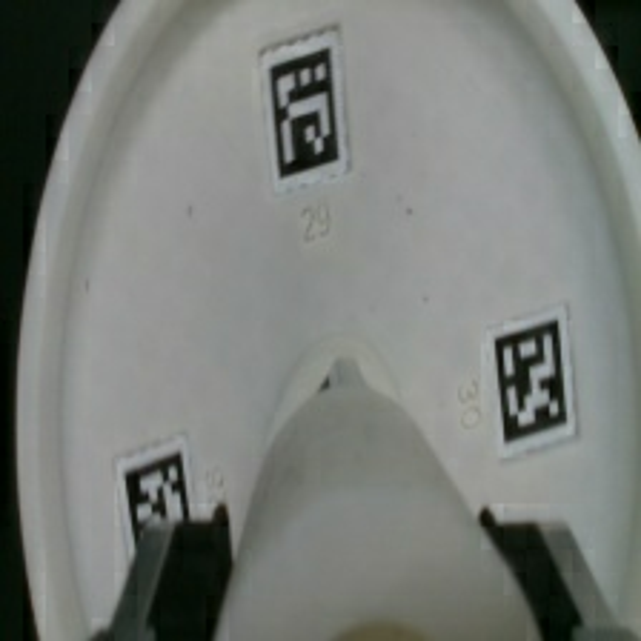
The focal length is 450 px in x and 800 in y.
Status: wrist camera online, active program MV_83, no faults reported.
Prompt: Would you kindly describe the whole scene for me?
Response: A smooth, pale, tapered object sits between dark gripper fingers at the bottom of the view. Beyond it is a white, rounded surface with a raised rim, carrying three black-and-white square markers with faint numbers beside them. The background at the corners is very dark.

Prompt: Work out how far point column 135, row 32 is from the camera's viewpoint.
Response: 13.2 cm

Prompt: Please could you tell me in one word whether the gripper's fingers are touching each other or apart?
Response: Apart

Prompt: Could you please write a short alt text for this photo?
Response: A gripper holds a pale tapered object over a round white surface with black-and-white square markers.

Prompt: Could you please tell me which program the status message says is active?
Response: MV_83

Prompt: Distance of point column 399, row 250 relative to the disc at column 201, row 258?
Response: 6.4 cm

